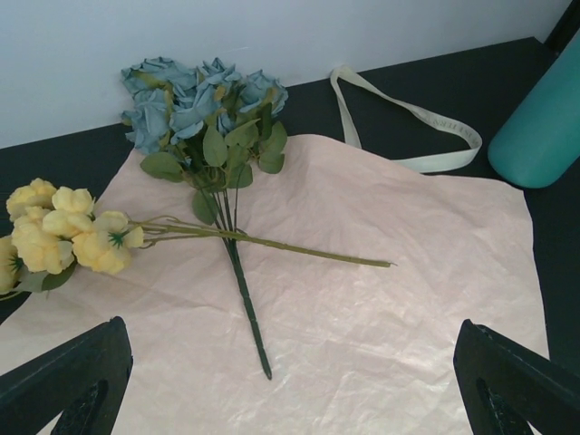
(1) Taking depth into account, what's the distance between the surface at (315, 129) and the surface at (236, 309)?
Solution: about 11.6 inches
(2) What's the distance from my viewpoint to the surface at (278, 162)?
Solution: about 19.1 inches
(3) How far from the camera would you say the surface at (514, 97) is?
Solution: about 23.1 inches
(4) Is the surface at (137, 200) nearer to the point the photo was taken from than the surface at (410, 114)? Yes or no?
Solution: yes
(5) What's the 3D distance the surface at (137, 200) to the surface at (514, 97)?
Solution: about 24.2 inches
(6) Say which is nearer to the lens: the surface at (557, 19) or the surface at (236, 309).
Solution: the surface at (236, 309)
